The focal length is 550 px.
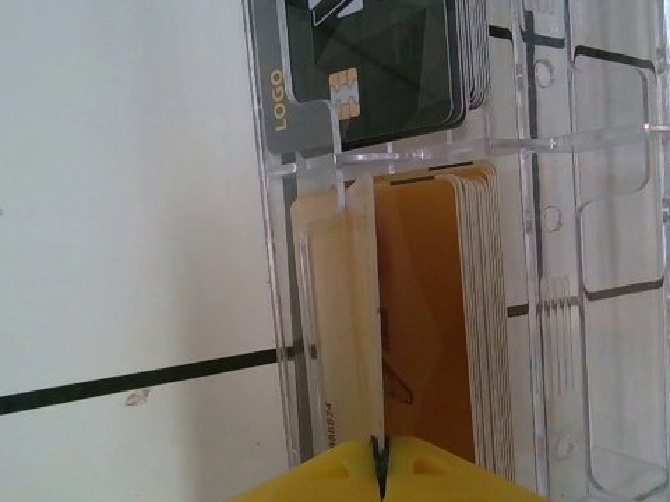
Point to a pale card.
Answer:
(337, 335)

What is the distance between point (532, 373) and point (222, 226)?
5.12 inches

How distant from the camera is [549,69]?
0.673ft

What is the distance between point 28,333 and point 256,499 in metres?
0.076

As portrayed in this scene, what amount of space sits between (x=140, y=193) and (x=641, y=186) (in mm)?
210

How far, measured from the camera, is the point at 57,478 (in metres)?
0.124

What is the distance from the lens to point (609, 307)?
226mm

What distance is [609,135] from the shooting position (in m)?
0.224

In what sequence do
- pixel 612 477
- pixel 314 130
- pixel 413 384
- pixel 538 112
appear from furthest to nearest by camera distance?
pixel 612 477 → pixel 538 112 → pixel 314 130 → pixel 413 384

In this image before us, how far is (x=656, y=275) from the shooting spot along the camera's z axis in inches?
9.65

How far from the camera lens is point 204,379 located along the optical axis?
0.140 meters

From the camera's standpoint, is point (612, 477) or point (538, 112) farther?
point (612, 477)

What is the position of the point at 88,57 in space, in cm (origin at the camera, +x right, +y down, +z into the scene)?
(-5.5, -4.3, 12.7)

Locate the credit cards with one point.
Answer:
(434,308)

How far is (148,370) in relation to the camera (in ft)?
0.438

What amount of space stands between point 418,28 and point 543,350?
14.0cm

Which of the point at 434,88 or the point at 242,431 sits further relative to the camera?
the point at 242,431

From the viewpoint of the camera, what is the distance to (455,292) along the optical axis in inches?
4.14

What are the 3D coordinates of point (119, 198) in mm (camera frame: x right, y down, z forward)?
(-49, -12, 130)
